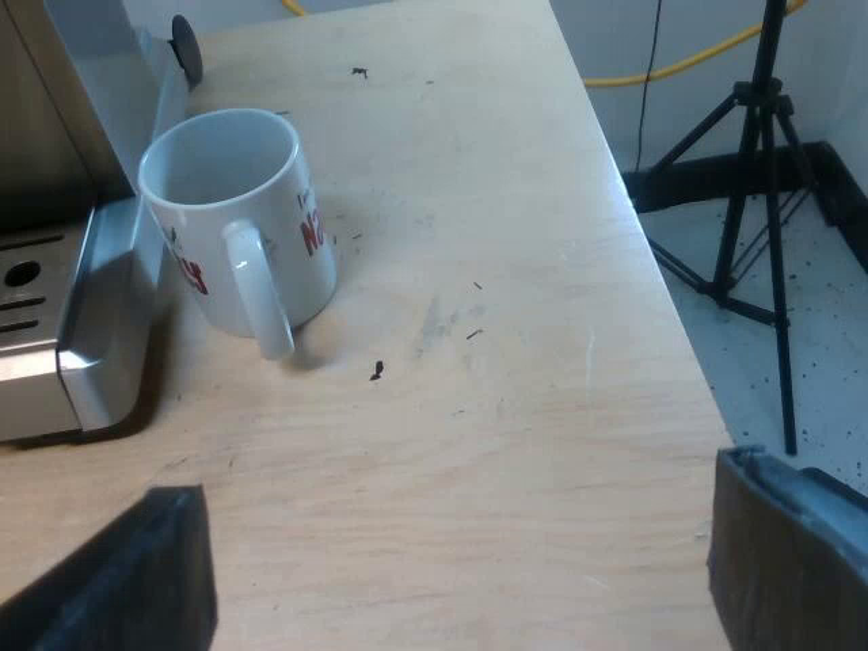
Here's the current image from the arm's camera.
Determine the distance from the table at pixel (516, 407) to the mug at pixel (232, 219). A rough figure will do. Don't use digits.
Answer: One hundred sixty-six millimetres
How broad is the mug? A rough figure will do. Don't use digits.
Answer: Seventy-eight millimetres
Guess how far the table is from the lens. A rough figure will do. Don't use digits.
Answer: Four hundred fourteen millimetres
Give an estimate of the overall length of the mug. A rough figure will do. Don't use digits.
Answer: One hundred twenty-three millimetres
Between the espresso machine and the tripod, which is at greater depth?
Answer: The tripod
